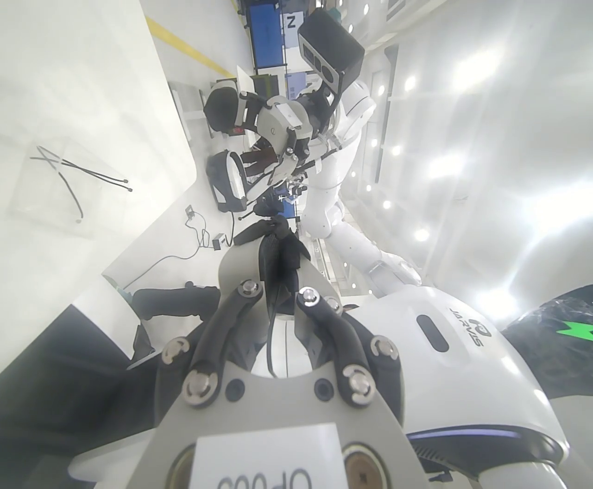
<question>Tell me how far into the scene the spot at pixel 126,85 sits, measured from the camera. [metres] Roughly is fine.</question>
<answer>0.4 m.</answer>
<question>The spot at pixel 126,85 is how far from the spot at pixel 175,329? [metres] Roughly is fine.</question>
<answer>1.6 m.</answer>
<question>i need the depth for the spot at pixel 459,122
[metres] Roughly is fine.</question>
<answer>3.7 m.</answer>
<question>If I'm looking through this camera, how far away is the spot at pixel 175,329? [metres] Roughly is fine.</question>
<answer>1.5 m.</answer>
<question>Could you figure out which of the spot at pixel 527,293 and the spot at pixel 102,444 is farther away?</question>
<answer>The spot at pixel 527,293.</answer>
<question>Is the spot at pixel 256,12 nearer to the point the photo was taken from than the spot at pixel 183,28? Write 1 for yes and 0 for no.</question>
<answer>0</answer>
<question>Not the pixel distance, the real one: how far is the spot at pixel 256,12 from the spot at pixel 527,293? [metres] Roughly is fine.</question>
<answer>7.5 m.</answer>
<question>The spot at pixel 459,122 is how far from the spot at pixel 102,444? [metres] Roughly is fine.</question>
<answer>5.5 m.</answer>
